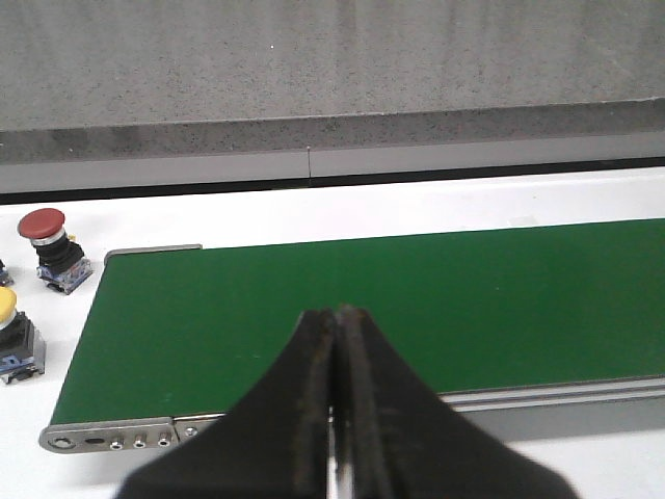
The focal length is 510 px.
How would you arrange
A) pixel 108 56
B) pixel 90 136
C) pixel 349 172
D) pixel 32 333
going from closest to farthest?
pixel 32 333, pixel 90 136, pixel 349 172, pixel 108 56

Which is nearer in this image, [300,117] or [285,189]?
[300,117]

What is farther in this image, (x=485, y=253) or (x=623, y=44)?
(x=623, y=44)

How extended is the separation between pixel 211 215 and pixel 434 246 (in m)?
0.26

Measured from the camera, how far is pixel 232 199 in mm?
589

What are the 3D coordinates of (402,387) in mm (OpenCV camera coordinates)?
(11, 26, 81)

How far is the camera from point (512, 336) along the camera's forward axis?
35.3 centimetres

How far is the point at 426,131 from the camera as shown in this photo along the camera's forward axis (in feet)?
1.84

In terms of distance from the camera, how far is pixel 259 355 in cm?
34.8

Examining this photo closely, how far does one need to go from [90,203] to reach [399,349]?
41.5 centimetres

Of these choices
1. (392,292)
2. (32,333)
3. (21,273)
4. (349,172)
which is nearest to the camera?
(392,292)

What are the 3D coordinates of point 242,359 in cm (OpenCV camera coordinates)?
(-6.2, 9.0, 34.6)

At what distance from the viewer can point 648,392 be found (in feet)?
1.10

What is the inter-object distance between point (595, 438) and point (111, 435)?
1.076 ft

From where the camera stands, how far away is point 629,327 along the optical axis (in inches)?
14.00

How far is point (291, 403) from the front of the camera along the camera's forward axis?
2.99 inches

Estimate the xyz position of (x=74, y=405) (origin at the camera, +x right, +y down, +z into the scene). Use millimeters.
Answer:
(-163, 113, 323)

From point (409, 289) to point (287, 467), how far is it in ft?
1.10

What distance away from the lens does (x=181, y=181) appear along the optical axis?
0.59 m

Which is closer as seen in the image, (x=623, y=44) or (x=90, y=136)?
(x=90, y=136)

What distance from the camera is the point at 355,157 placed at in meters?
0.59

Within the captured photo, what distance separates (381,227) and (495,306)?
193 millimetres

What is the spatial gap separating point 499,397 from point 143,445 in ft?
0.73
